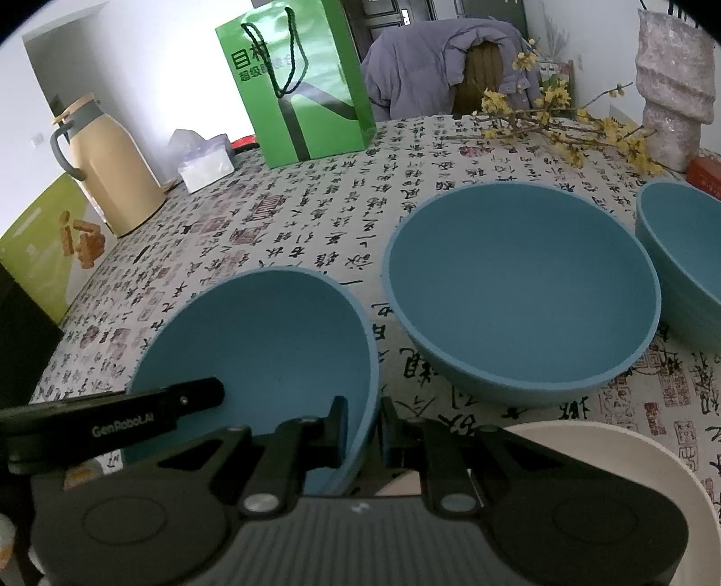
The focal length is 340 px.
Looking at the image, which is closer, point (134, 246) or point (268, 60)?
point (268, 60)

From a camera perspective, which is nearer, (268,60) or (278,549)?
(278,549)

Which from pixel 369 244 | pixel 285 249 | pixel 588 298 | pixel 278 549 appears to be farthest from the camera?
pixel 285 249

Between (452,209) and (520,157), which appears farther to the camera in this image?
(520,157)

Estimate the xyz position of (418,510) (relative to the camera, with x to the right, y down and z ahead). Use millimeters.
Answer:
(10, 33, 54)

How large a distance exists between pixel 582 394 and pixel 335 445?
0.349 ft

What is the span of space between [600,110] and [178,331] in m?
1.826

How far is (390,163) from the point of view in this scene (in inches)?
16.43

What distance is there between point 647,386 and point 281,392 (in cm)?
24.3

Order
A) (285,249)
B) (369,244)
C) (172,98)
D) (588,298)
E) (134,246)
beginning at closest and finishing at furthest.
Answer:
(588,298) < (369,244) < (285,249) < (134,246) < (172,98)

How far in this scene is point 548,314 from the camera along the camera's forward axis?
201 mm

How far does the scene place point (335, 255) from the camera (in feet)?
1.034

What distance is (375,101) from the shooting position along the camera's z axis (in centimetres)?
95.9

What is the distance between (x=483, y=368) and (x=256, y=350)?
5.52 inches

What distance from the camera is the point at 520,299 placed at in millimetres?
213

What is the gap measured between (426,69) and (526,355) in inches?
41.85

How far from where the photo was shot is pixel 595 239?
0.562 ft

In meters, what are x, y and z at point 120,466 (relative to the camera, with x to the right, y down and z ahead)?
(-0.212, 0.124, 0.219)

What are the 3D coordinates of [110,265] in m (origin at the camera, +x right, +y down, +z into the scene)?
(-0.470, -0.112, 0.491)

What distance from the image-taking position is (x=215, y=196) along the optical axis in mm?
513

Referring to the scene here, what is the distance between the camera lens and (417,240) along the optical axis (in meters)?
0.199

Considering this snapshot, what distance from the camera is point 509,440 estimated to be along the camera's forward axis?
7.8 cm

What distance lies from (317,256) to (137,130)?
391.2 cm
